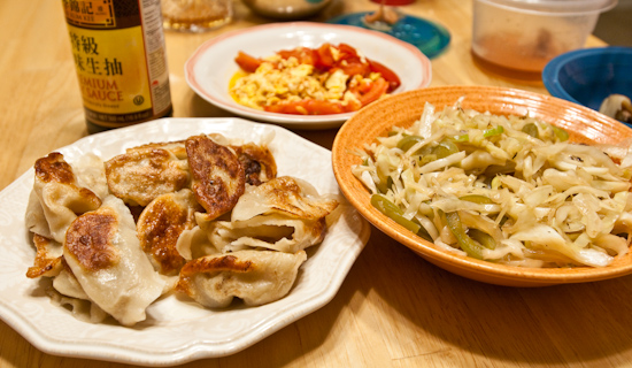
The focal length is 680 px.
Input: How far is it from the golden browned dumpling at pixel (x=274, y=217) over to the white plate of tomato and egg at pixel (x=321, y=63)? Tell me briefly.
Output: 25.9cm
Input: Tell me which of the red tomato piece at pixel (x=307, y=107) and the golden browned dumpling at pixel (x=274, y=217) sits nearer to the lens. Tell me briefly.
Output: Should be the golden browned dumpling.
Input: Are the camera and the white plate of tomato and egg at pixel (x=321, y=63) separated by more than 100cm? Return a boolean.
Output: False
